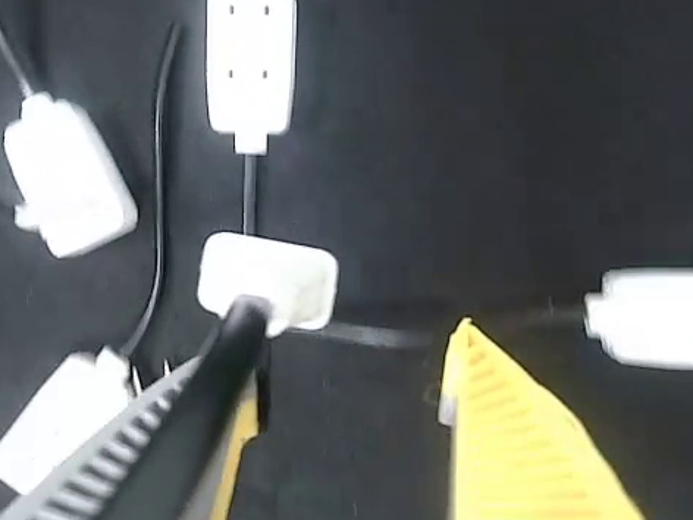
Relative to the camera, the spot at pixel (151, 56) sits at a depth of 0.240 m.
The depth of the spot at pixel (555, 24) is 0.239 m.
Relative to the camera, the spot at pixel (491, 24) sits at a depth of 0.239 m.
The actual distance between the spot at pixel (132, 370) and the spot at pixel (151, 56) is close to 0.119 m.
